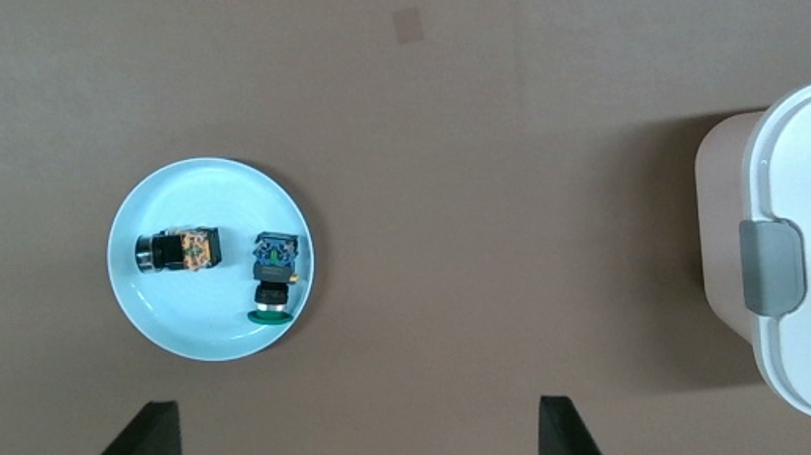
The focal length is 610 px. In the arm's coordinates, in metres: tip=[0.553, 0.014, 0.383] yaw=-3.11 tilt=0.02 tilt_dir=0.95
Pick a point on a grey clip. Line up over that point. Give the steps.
Grey clip: pixel (772, 267)
Where the gripper would land: (396, 204)
Offset right in the picture ≈ 0.255 m
Offset up in the picture ≈ -0.024 m
Picture right, in the arm's axes = (cos(yaw), sin(yaw)) = (cos(-3.11), sin(-3.11)) = (-1.000, -0.032)
Picture up, in the arm's axes = (-sin(yaw), cos(yaw)) = (0.032, -1.000)
Move = offset right × picture right + offset up × picture up = 0.255 × (-1.000, -0.032) + (-0.024) × (0.032, -1.000) = (-0.256, 0.016) m
Target = tip + move = (0.553, 0.014) + (-0.256, 0.016) = (0.297, 0.030) m
Length of the move = √((-0.256)² + 0.016²) = 0.256 m
Lined up before moving (within 0.02 m)? 0.256 ≥ 0.02, so no
